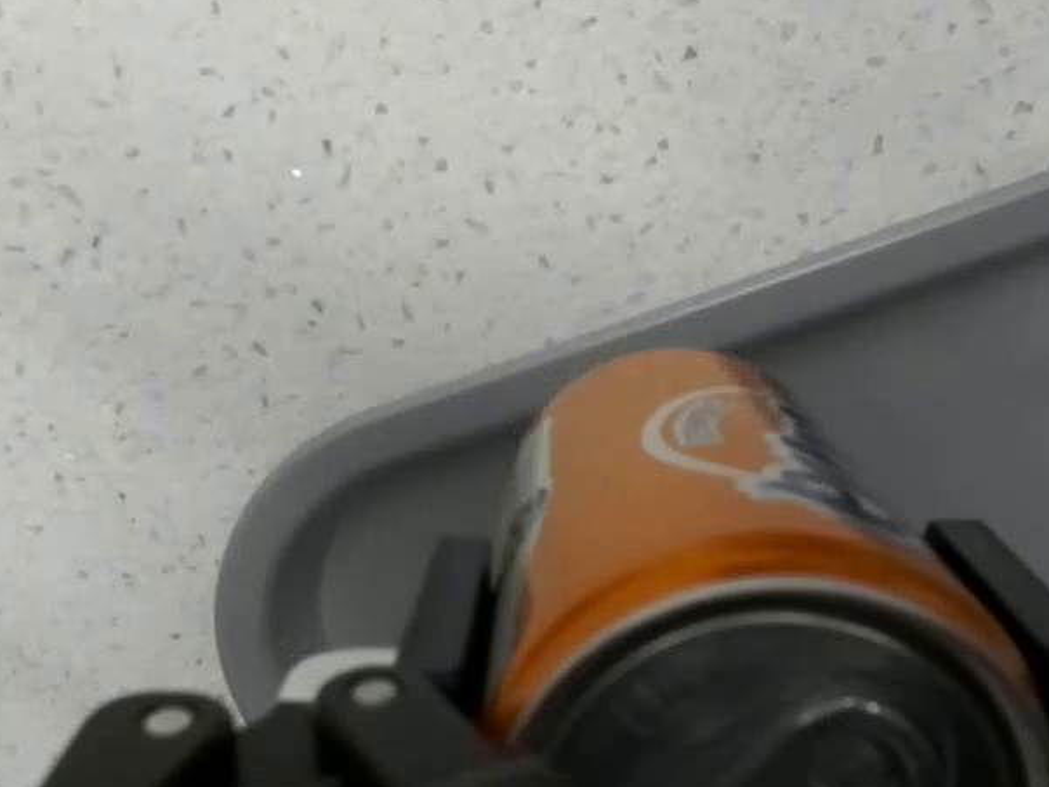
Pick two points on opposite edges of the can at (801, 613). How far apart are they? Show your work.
Real size ≈ 5.4 cm
Edges: (495, 605), (993, 618)
Size in the image = sqrt((993 - 495)^2 + (618 - 605)^2) = 498 px
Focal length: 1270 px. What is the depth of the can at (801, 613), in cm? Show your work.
Distance from the camera = focal length * real size / size in the image = 1270 * 5.4 / 498 = 13.8 cm
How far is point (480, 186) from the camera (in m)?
0.24
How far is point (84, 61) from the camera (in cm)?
23.7
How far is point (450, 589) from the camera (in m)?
0.16
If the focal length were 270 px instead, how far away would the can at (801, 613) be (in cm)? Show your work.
Distance from the camera = focal length * real size / size in the image = 270 * 5.4 / 498 = 2.9 cm
